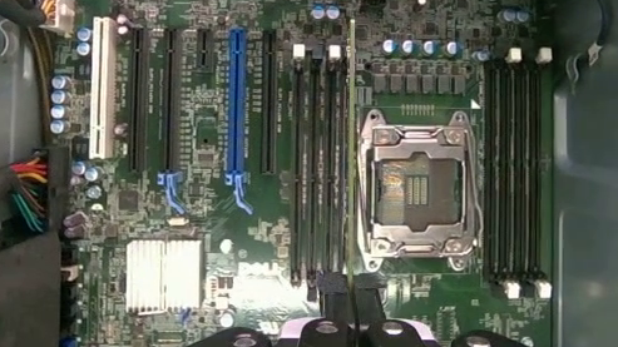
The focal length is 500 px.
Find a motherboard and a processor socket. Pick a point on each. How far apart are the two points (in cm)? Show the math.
Motherboard: at (227, 98), depth ≈ 31.6 cm
Processor socket: at (419, 202), depth ≈ 31.8 cm
Difference across the image ≈ 14.0 cm
Depth difference = 31.8 - 31.6 = 0.2 cm
Distance = sqrt(difference across the image^2 + depth difference^2) = sqrt(14.0^2 + 0.2^2) = 14.0 cm
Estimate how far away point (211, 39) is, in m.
0.313
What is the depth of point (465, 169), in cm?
31.8
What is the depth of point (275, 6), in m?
0.321
